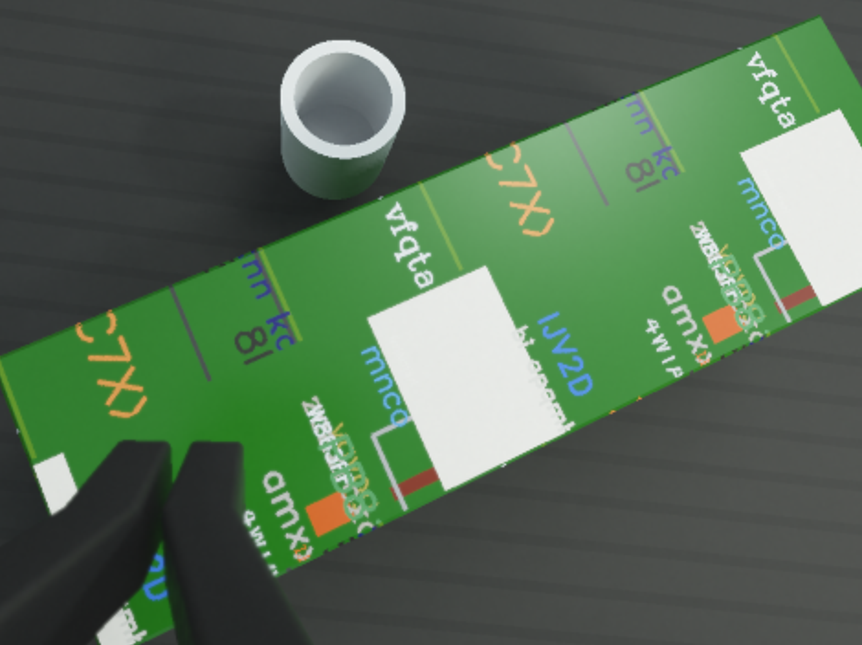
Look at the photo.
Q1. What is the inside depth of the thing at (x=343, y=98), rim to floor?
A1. About 3.8 cm

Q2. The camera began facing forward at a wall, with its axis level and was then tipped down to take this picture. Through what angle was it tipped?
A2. About 78 degrees

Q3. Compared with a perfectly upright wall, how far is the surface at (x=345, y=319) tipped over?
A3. About 90 degrees

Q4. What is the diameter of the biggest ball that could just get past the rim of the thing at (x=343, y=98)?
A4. About 2.8 cm

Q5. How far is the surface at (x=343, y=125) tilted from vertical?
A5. About 90 degrees

